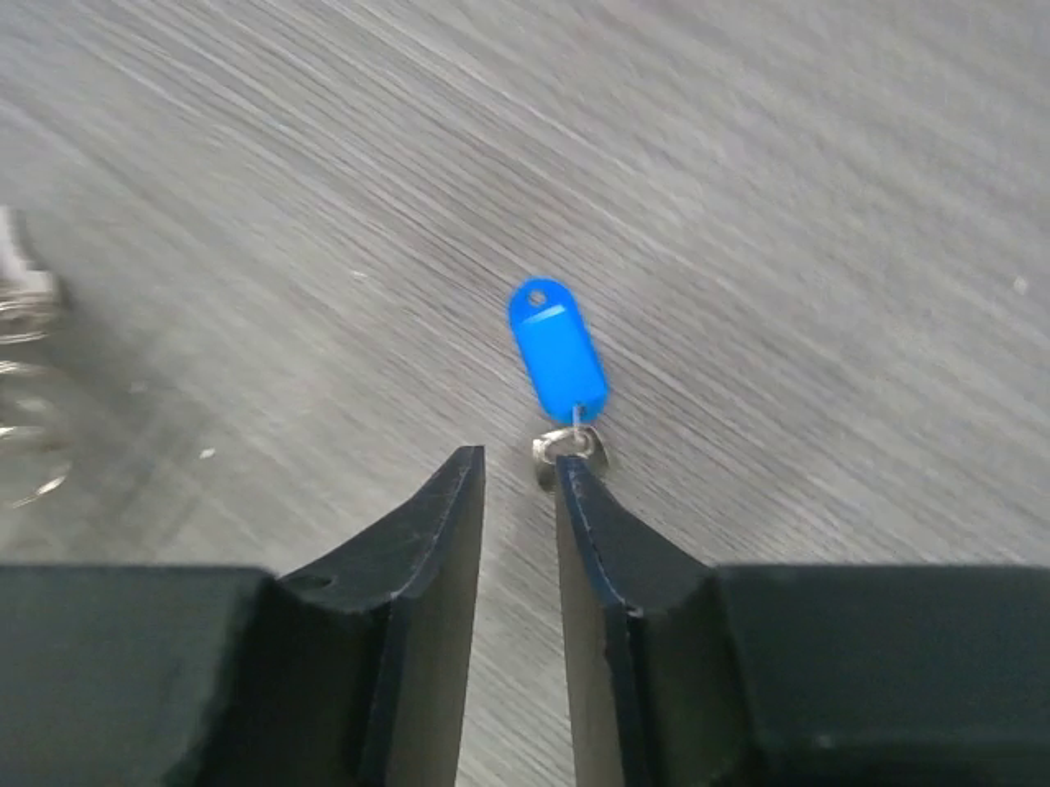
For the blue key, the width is 2cm.
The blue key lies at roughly 20cm from the camera.
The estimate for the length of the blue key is 5cm.
